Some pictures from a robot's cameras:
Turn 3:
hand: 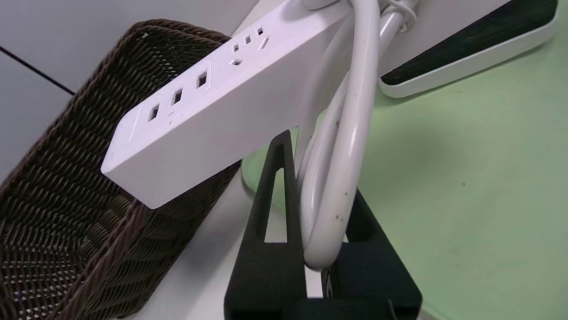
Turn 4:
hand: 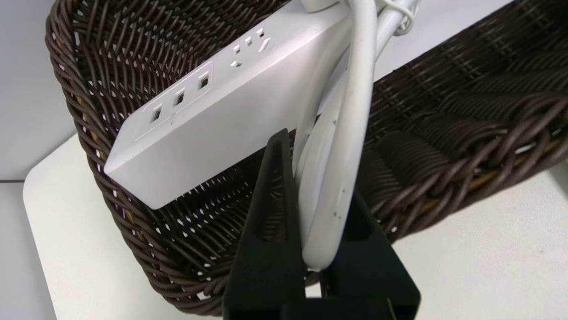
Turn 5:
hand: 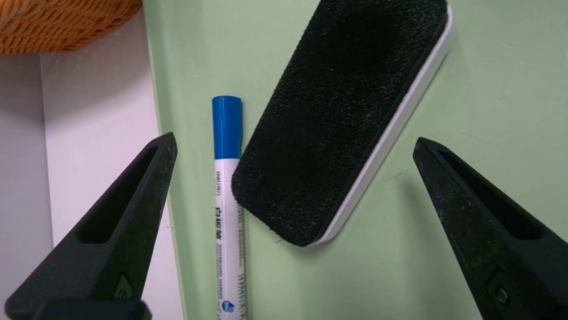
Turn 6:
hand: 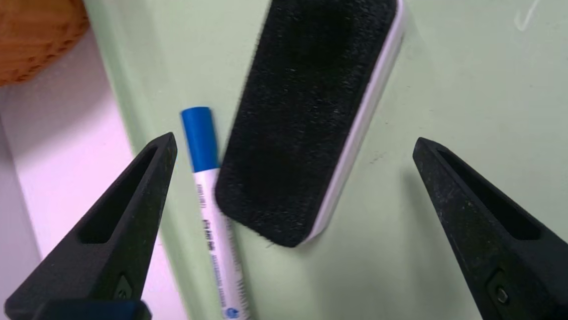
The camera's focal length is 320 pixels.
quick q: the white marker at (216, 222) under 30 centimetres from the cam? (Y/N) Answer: Y
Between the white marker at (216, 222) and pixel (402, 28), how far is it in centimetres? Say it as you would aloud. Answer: Fourteen centimetres
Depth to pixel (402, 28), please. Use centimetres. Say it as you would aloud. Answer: Fourteen centimetres
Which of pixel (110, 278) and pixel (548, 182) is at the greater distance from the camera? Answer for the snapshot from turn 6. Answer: Pixel (548, 182)
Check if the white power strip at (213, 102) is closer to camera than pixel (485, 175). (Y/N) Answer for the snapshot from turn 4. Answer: N
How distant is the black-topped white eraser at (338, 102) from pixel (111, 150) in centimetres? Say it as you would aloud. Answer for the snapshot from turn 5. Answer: Twenty-one centimetres
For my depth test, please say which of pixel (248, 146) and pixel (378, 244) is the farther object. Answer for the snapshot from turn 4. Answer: Pixel (248, 146)
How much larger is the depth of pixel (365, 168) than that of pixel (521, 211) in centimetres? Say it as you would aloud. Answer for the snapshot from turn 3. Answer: Six centimetres
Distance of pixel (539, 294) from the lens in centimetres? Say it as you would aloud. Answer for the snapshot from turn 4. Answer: Eighteen centimetres
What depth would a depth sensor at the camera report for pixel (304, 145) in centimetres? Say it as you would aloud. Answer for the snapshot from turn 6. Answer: Fourteen centimetres
